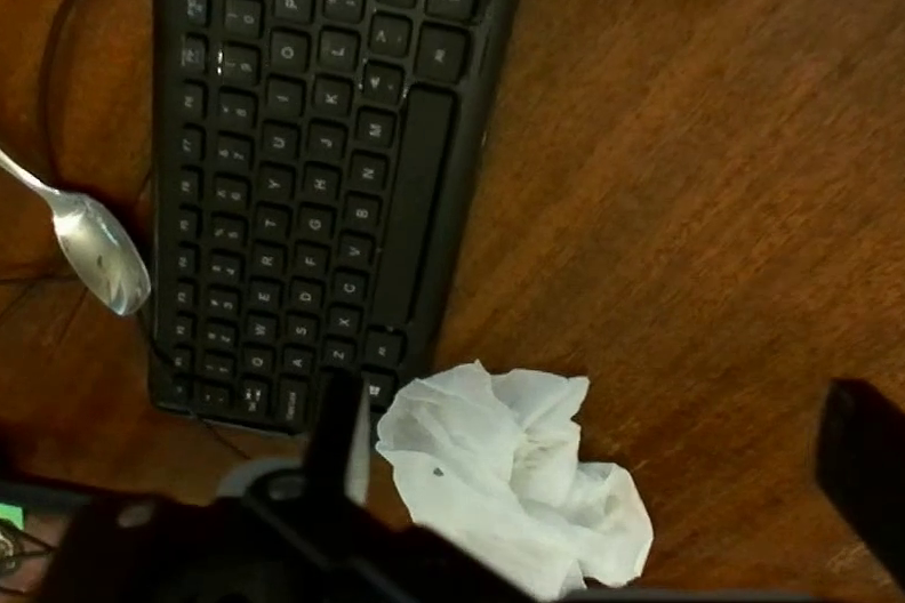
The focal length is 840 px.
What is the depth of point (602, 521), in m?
0.415
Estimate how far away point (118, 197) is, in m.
0.398
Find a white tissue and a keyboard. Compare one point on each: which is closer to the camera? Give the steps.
White tissue: at (544, 514), depth ≈ 40.5 cm
Keyboard: at (336, 2), depth ≈ 31.8 cm
Comparison: 31.8 < 40.5
Answer: keyboard
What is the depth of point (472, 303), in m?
0.393
